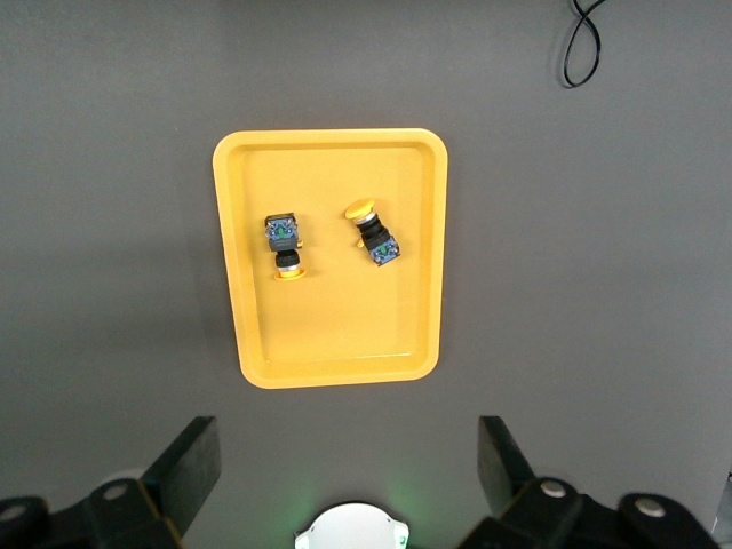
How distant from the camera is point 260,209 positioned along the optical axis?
537 millimetres

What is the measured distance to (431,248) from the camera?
22.19 inches

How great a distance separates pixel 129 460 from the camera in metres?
0.671

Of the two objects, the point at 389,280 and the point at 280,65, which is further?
the point at 389,280

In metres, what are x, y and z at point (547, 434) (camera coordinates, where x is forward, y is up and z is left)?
(0.718, -0.258, -0.291)

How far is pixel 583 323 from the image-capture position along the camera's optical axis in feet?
2.102

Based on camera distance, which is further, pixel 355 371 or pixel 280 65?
pixel 355 371

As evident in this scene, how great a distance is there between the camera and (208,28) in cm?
46.7

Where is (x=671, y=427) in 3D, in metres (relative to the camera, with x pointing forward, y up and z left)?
(0.734, -0.253, -0.507)

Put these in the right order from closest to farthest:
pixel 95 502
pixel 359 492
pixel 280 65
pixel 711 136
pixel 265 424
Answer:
pixel 95 502 < pixel 280 65 < pixel 711 136 < pixel 265 424 < pixel 359 492

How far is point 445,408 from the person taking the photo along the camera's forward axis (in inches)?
26.83

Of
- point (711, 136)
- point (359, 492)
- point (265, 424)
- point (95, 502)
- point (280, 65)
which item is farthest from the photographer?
point (359, 492)

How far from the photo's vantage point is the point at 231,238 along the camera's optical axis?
530 millimetres

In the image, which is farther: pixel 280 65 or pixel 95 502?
pixel 280 65

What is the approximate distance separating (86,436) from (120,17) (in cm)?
56.6

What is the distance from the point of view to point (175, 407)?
25.32 inches

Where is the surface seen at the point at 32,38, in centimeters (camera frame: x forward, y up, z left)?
(45.8, 24.8, 35.0)

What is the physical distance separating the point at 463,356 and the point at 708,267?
1.204ft

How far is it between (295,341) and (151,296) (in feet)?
0.648

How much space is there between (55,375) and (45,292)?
12.8 centimetres

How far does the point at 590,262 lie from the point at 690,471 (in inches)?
19.15

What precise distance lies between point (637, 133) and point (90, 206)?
672 millimetres

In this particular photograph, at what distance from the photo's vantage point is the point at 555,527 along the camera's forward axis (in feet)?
0.301
